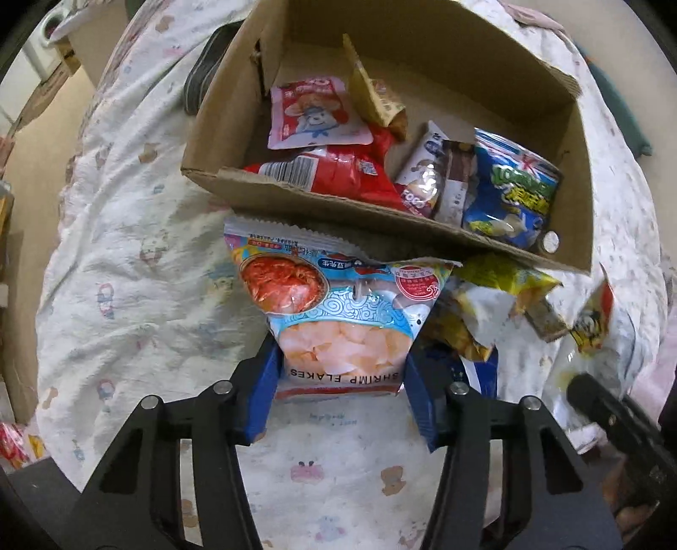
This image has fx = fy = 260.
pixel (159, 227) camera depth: 6.0 inches
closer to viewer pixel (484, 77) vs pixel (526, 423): pixel (526, 423)
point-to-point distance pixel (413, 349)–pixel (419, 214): 4.9 inches
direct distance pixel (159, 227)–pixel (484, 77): 12.4 inches
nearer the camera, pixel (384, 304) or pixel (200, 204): pixel (384, 304)
